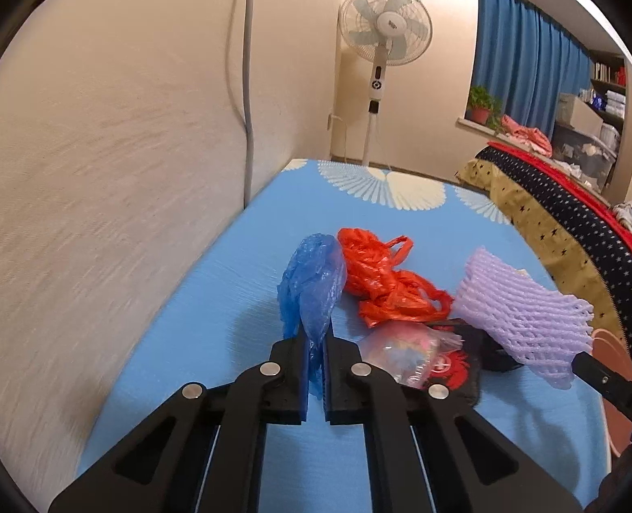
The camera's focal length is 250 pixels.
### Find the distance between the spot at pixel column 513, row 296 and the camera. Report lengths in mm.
148 millimetres

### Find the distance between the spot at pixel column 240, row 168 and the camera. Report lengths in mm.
288 millimetres

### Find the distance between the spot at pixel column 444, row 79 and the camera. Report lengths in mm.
1044 millimetres

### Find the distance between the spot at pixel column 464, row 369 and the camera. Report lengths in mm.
148 millimetres

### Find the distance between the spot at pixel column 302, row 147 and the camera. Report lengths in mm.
625 millimetres

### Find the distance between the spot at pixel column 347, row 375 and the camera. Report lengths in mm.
76 millimetres

